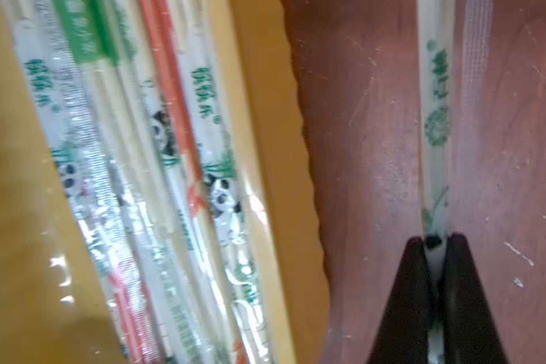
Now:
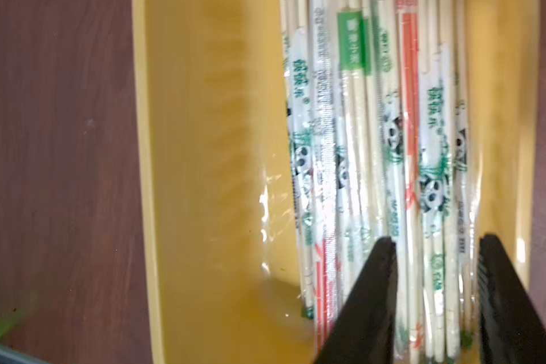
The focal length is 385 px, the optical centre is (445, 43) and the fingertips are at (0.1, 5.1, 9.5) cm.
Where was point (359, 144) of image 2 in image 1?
[126, 150]
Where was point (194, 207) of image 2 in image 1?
out of view
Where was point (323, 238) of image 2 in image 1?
[117, 265]
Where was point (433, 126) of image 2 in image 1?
[208, 114]
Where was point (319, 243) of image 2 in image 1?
[114, 272]
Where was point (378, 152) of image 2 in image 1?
[152, 156]
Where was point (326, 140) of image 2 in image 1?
[91, 151]
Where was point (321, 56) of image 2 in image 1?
[58, 51]
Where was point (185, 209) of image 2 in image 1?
out of view
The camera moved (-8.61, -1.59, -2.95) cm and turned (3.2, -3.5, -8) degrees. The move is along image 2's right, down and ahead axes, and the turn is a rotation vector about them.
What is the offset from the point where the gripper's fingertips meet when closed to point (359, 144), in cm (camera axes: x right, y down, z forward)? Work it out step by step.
Same point in image 1: (126, 150)
Lens distortion: small
Corrected for the turn = (126, 150) rotated by (-3.2, 3.5, 8) degrees = (147, 125)
Shift in x = 147 - 359 = -212 px
Pixels from centre = 147 - 445 = -298 px
Depth = (focal length · move right - pixels from centre · move ahead) / shift = (385 · (-8.61) - (-298) · (-2.95)) / (-212) = (-3314.85 - 879.1) / (-212) = -4193.95 / (-212) = 19.8 cm
Right of the camera ≈ -4.4 cm
Down from the camera ≈ 4.8 cm
From the fingertips = (right, down, depth) - fingertips = (-4.4, 4.8, 19.8) - (0.1, 5.1, 9.5) = (-4.5, -0.3, 10.3) cm
Between the fingers? no
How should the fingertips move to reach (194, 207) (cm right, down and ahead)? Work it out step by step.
Same point in image 1: out of view, so can't triangulate
Estimated depth ≈ 18.6 cm
Right of the camera ≈ -12.1 cm
Down from the camera ≈ 7.4 cm
From the fingertips = (right, down, depth) - fingertips = (-12.1, 7.4, 18.6) - (0.1, 5.1, 9.5) = (-12.2, 2.3, 9.1) cm
Between the fingers? no
